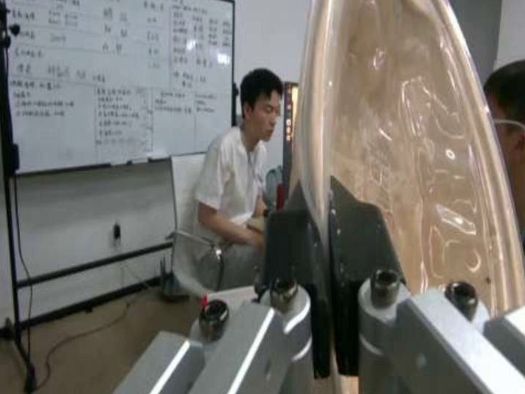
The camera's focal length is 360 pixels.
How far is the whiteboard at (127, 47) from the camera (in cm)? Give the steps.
Real size ≈ 139.3 cm
Opposite edges: (9, 57), (233, 40)
Size in the image = √((233 - 9)² + (57 - 40)²) = 225 px
Distance from the camera = focal length × real size / size in the image = 360 × 139.3 / 225 = 222.9 cm
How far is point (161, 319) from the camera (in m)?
2.393
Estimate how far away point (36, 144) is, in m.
1.931
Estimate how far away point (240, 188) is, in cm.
178.1
